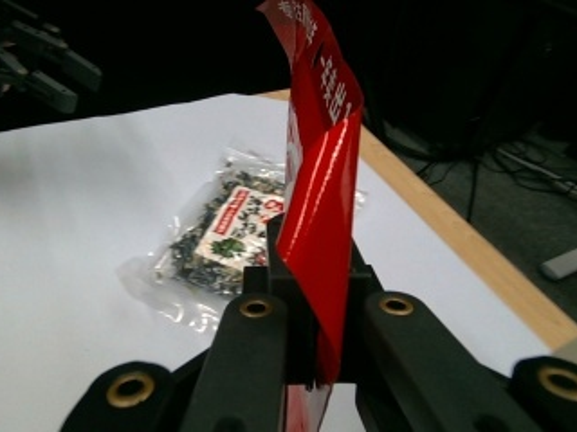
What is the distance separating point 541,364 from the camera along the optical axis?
0.059 m

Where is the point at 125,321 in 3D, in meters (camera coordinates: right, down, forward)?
(-0.152, 0.098, 0.358)

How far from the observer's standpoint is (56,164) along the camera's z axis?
48.2cm

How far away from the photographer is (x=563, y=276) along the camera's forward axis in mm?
1359

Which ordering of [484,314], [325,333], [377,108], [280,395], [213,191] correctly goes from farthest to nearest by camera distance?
[377,108] → [213,191] → [484,314] → [325,333] → [280,395]

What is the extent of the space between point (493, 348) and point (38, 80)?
0.496 meters

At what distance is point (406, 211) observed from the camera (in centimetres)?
51.0

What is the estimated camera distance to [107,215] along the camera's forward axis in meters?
0.439

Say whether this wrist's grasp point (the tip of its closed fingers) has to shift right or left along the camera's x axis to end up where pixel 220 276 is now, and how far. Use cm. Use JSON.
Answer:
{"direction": "left", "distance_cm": 7.1}

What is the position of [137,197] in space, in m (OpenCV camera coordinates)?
(-0.182, -0.023, 0.465)

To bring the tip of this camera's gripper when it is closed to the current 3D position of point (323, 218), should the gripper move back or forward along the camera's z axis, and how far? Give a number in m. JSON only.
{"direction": "back", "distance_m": 0.045}

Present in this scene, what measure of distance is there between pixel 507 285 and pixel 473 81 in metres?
1.234

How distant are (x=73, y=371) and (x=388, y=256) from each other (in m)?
0.336

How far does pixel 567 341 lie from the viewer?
431mm

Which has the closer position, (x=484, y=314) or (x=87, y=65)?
(x=87, y=65)

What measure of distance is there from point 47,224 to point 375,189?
0.402 metres

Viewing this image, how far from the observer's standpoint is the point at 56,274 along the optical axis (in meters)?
0.380

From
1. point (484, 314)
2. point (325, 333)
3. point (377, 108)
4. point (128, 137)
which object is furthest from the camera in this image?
point (377, 108)

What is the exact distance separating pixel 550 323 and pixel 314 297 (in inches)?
19.06

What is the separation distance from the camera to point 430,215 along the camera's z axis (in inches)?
20.77

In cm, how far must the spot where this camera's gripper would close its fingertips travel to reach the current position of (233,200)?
35.5

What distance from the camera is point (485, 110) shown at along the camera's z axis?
61.20 inches

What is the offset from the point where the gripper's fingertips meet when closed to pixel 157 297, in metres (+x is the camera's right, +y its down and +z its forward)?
(-0.131, 0.073, 0.262)

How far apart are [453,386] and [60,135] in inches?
23.30

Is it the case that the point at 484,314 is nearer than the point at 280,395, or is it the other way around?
the point at 280,395

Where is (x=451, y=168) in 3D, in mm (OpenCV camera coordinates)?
(709, -209, 1739)
